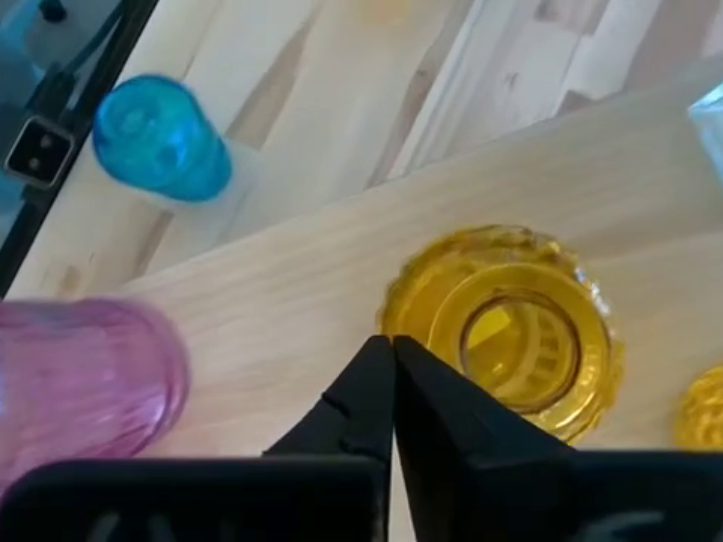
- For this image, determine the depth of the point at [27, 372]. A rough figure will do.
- Approximately 13 cm.
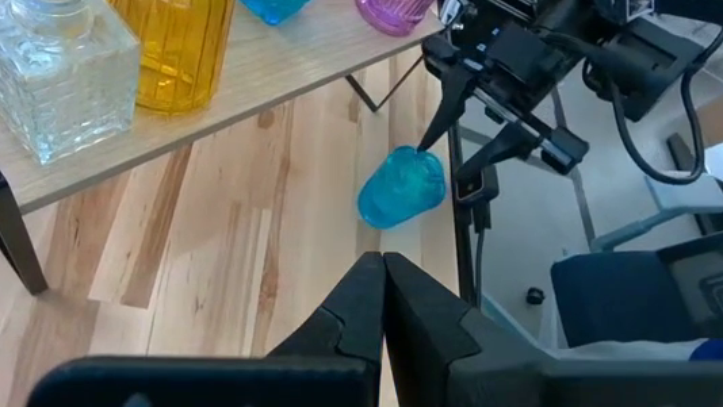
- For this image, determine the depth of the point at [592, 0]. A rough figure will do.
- Approximately 38 cm.
